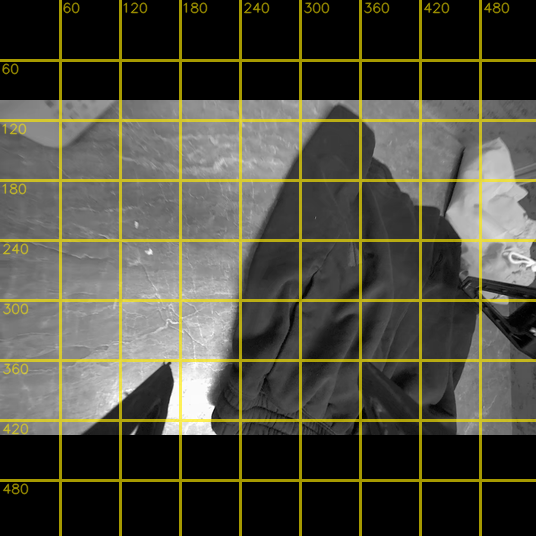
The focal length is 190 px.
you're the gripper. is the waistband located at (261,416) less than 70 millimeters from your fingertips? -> no
